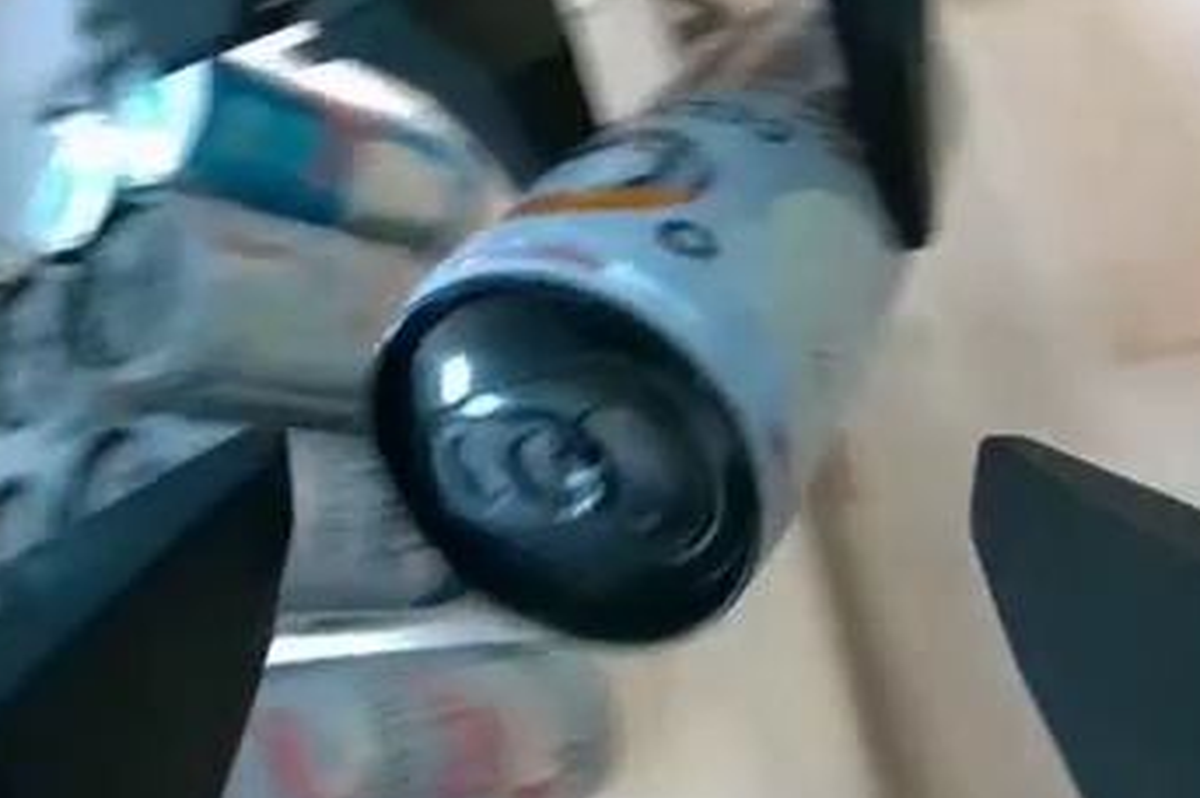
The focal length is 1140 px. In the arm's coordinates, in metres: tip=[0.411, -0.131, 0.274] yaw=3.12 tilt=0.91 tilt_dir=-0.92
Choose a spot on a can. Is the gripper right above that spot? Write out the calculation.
Can: pixel (627, 348)
Spot straight below the gripper: (774, 507)
Offset right in the image ~ -0.011 m
Offset up in the image ~ 0.018 m
Image right, in the arm's axes = (cos(yaw), sin(yaw)) = (cos(3.12), sin(3.12)) = (-1.000, 0.022)
Image up, in the arm's axes = (-sin(yaw), cos(yaw)) = (-0.022, -1.000)
Move = offset right * image right + offset up * image up = -0.011 * (-1.000, 0.022) + 0.018 * (-0.022, -1.000) = (0.011, -0.018) m
Goal = tip + move = (0.411, -0.131) + (0.011, -0.018) = (0.422, -0.149) m
Distance to move = sqrt(0.011**2 + (-0.018)**2) = 0.021 m
Lined up (within 0.02 m)? 0.021 >= 0.02, so no
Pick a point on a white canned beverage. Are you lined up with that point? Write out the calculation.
White canned beverage: pixel (236, 302)
Spot straight below the gripper: (774, 507)
Offset right in the image ~ -0.206 m
Offset up in the image ~ 0.083 m
Image right, in the arm's axes = (cos(yaw), sin(yaw)) = (cos(3.12), sin(3.12)) = (-1.000, 0.022)
Image up, in the arm's axes = (-sin(yaw), cos(yaw)) = (-0.022, -1.000)
Move = offset right * image right + offset up * image up = -0.206 * (-1.000, 0.022) + 0.083 * (-0.022, -1.000) = (0.204, -0.088) m
Goal = tip + move = (0.411, -0.131) + (0.204, -0.088) = (0.615, -0.219) m
Distance to move = sqrt(0.204**2 + (-0.088)**2) = 0.222 m
Lined up (within 0.02 m)? 0.222 >= 0.02, so no
